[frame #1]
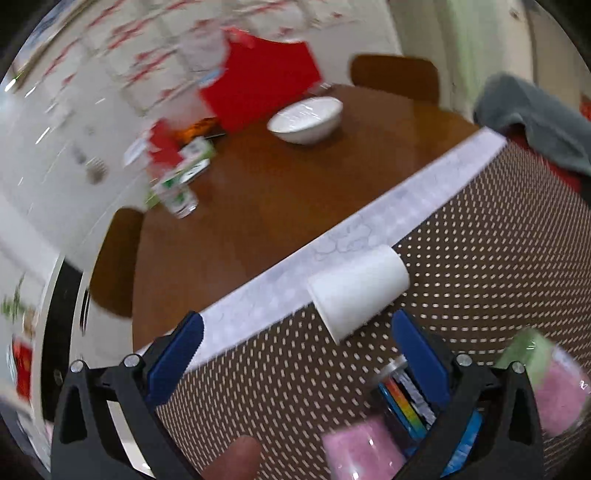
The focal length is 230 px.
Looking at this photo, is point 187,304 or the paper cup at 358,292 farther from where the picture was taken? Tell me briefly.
point 187,304
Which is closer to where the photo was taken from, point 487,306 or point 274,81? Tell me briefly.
Looks like point 487,306.
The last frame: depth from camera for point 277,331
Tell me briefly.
Roughly 9.7 in.
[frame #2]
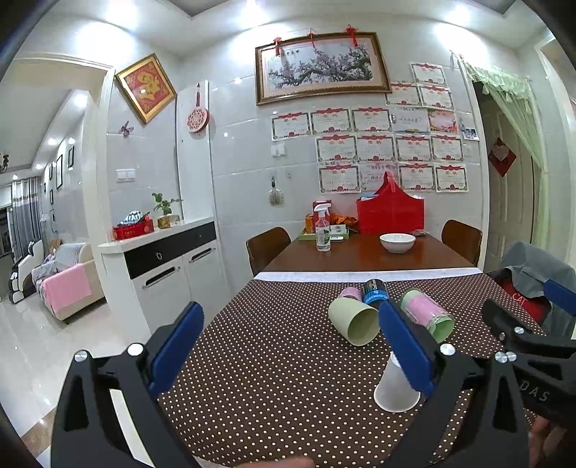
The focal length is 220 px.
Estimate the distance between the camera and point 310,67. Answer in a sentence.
I'd say 48.7 in.
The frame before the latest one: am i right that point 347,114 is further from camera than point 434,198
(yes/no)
Yes
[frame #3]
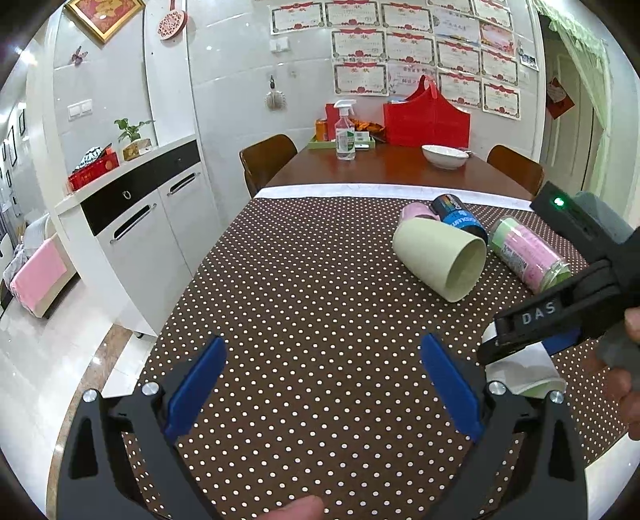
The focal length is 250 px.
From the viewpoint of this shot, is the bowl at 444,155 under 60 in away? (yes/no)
Yes
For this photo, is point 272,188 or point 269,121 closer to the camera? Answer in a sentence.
It looks like point 272,188 is nearer.
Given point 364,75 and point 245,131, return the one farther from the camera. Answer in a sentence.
Point 245,131, it's more distant.
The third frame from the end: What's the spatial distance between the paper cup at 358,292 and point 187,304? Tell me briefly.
Somewhere around 10.8 in.
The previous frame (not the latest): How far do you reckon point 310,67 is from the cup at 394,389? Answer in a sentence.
The distance is about 69.8 in.
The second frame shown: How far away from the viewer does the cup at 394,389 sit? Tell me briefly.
Depth: 8.6 in.
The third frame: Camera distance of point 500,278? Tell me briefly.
Approximately 11.1 in.
